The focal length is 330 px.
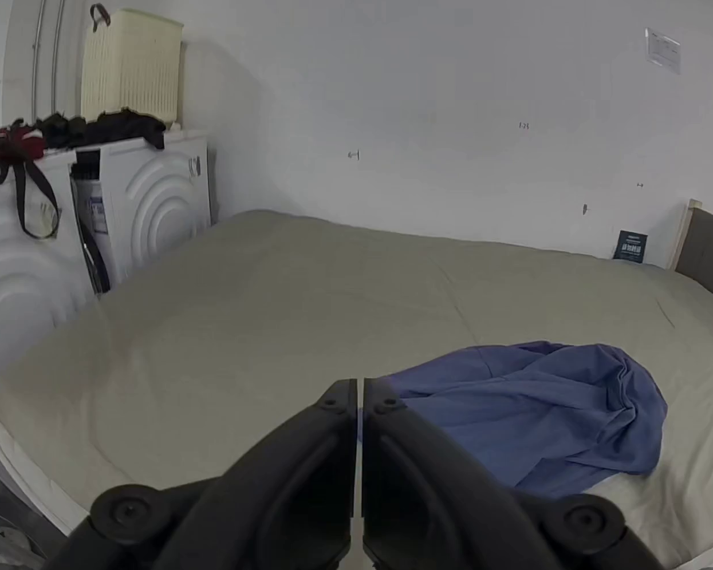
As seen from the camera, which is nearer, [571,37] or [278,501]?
[278,501]

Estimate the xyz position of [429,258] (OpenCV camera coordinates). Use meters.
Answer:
(0.215, -0.076, 0.935)

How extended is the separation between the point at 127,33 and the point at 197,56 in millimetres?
425

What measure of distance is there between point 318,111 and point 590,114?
1078mm

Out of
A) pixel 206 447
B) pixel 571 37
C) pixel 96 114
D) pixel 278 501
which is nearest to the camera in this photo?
pixel 278 501

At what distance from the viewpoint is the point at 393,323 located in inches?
25.12

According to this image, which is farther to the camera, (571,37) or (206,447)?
(571,37)

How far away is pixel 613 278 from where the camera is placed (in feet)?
2.901

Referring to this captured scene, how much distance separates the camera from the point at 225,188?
1203 millimetres

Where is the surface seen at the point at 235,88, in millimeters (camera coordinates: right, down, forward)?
(-531, -833, 1162)

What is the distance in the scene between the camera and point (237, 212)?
1.440 meters

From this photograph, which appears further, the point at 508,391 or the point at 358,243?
the point at 358,243

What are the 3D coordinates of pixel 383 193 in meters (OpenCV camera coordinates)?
(0.108, -0.361, 1.239)

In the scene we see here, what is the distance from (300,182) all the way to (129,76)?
815mm

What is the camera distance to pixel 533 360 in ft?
1.750

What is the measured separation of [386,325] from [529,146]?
921mm

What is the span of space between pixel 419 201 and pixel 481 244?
1.004 ft

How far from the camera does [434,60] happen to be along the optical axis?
96.5 centimetres

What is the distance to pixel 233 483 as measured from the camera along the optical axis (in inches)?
2.34

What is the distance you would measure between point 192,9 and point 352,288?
1.503 m

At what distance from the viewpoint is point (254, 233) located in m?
1.014

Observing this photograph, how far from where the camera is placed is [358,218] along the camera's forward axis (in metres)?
1.310

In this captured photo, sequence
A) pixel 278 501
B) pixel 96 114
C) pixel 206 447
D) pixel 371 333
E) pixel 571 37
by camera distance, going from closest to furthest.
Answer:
pixel 278 501, pixel 206 447, pixel 371 333, pixel 571 37, pixel 96 114
